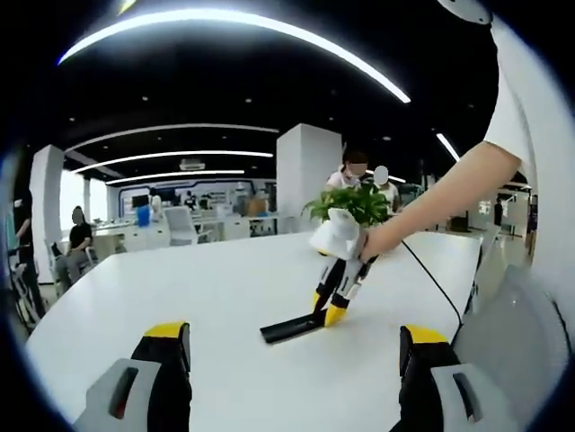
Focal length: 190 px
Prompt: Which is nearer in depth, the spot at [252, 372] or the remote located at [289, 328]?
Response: the spot at [252, 372]

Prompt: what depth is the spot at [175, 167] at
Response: about 420 cm

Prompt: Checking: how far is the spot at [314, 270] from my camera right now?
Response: about 61 cm

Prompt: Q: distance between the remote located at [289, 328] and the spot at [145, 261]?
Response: about 77 cm

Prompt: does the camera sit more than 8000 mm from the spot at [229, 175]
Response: no

